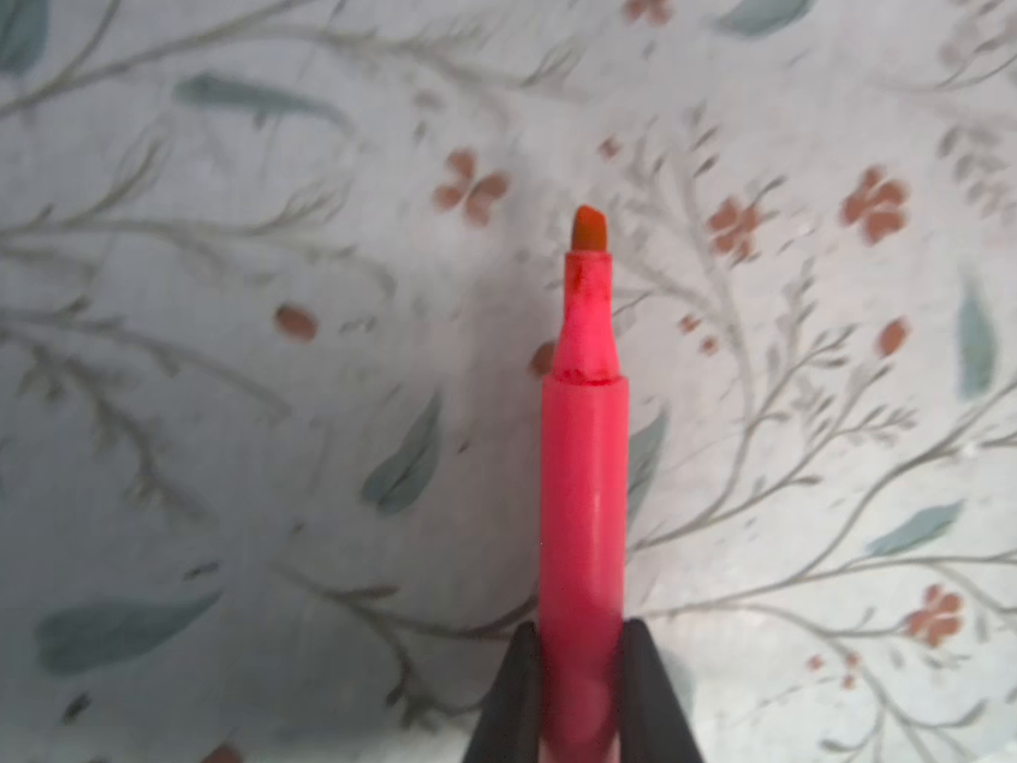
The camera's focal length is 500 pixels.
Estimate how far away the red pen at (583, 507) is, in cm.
8.2
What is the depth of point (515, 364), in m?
0.105
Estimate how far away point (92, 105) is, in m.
0.091
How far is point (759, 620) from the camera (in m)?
0.117
